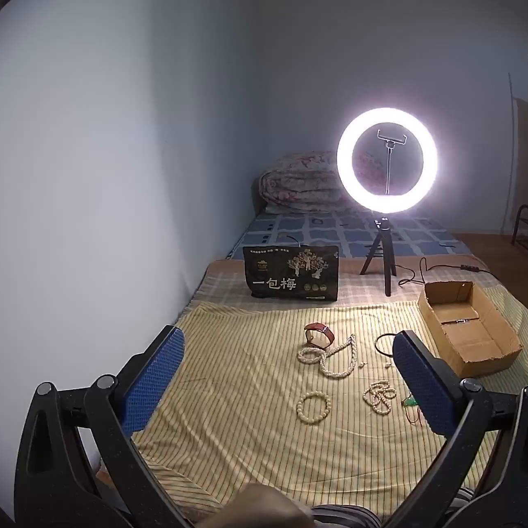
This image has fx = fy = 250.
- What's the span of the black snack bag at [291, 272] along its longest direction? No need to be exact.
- roughly 24 centimetres
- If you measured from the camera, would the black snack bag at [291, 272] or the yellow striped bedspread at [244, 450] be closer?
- the yellow striped bedspread
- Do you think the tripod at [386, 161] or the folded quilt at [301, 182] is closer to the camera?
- the tripod
